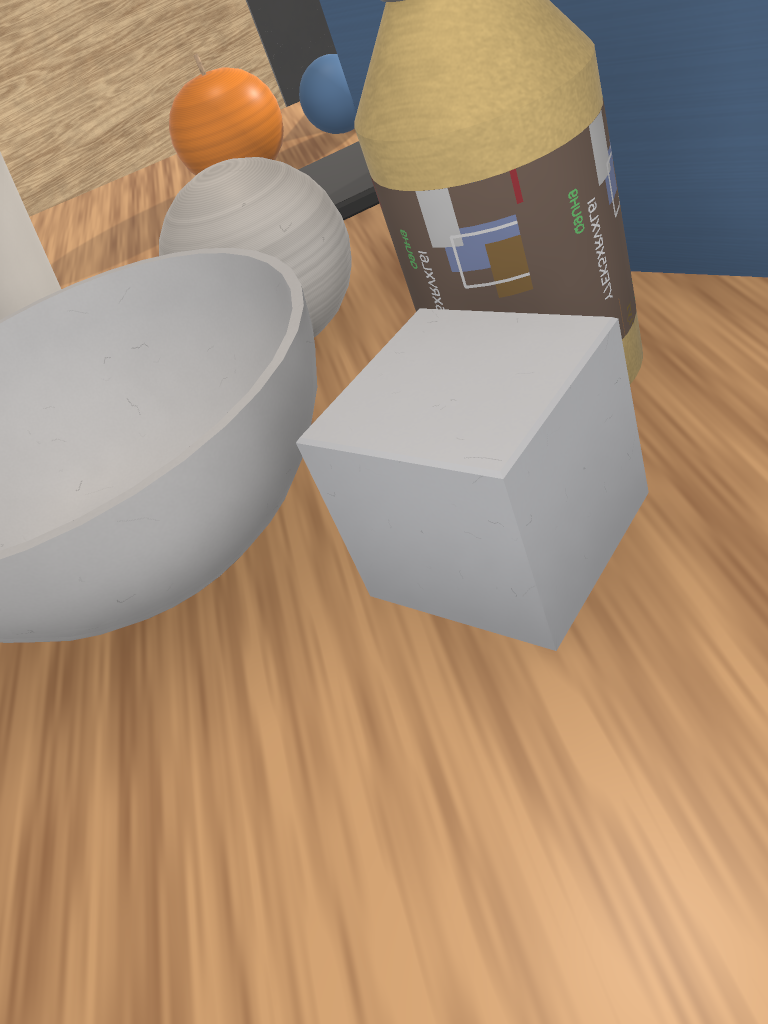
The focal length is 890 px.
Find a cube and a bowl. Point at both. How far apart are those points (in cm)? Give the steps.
Cube: pixel (485, 467), depth ≈ 16.0 cm
Bowl: pixel (130, 412), depth ≈ 29.4 cm
Difference across the image ≈ 10.5 cm
Depth difference = 29.4 - 16.0 = 13.4 cm
Straight-line distance = √(difference across the image² + depth difference²) = √(10.5² + 13.4²) = 17.0 cm
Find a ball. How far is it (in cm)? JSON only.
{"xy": [327, 96], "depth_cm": 47.1}
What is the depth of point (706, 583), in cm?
18.9
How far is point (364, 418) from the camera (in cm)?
18.4
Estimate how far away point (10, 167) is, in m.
3.21
